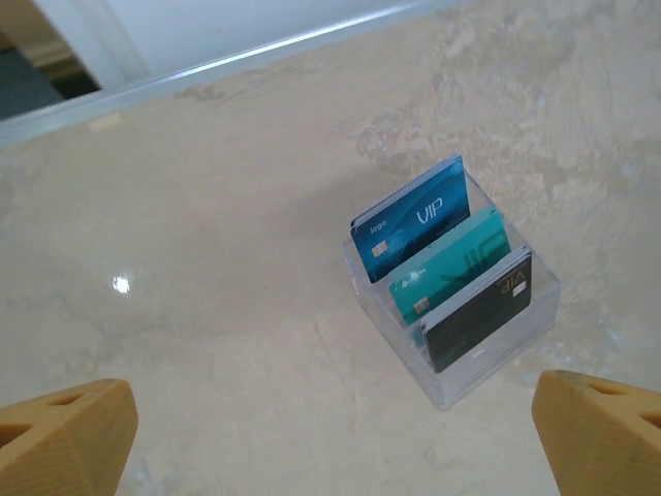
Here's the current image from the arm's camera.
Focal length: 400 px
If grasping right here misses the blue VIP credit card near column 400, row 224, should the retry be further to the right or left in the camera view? right
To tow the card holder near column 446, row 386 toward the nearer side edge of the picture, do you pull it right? yes
